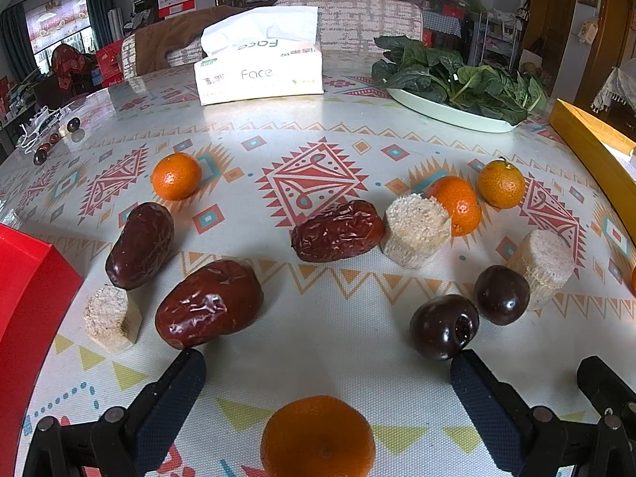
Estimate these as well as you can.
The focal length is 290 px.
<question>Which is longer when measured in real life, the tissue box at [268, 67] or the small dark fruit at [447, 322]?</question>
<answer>tissue box</answer>
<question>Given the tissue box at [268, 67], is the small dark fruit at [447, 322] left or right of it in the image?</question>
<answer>right</answer>
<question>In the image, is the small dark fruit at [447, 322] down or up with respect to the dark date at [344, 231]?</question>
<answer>down</answer>
